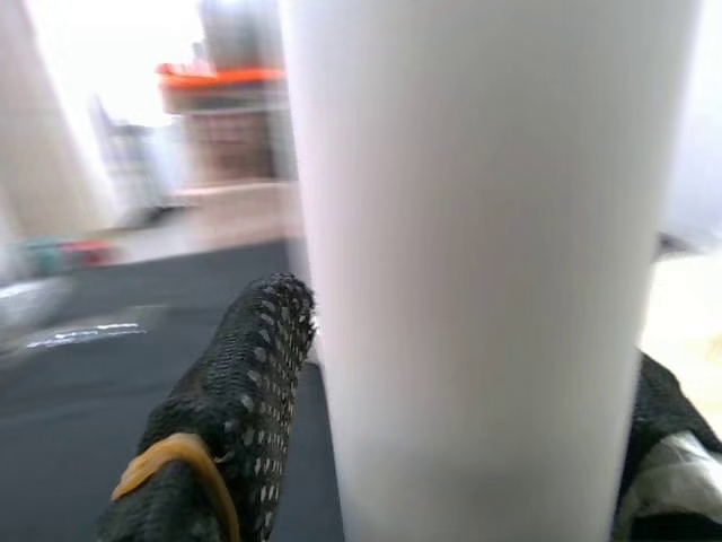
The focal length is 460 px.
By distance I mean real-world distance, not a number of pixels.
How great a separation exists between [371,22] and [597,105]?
2.6 centimetres

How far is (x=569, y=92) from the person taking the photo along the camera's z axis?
0.048 metres

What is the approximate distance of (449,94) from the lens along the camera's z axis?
0.159ft

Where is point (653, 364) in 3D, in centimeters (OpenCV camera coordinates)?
(4.4, 1.5, 6.9)

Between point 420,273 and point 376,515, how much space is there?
0.113ft

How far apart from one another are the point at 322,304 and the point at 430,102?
0.029 meters

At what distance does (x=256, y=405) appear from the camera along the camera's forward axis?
0.061m

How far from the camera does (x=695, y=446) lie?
0.057 metres

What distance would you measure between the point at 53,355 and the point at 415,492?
20.58 inches

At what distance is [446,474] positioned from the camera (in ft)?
0.186

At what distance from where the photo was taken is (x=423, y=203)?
2.07 inches

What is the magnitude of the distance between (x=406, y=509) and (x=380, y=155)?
0.150 ft

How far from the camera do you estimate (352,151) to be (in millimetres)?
54

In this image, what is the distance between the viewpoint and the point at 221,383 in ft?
0.200

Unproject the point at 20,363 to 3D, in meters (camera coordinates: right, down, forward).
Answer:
(-0.347, 0.101, 0.455)

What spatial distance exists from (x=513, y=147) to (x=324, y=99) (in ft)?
0.075

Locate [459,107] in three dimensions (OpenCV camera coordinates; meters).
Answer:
(0.010, -0.017, 0.049)

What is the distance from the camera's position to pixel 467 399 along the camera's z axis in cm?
5.5
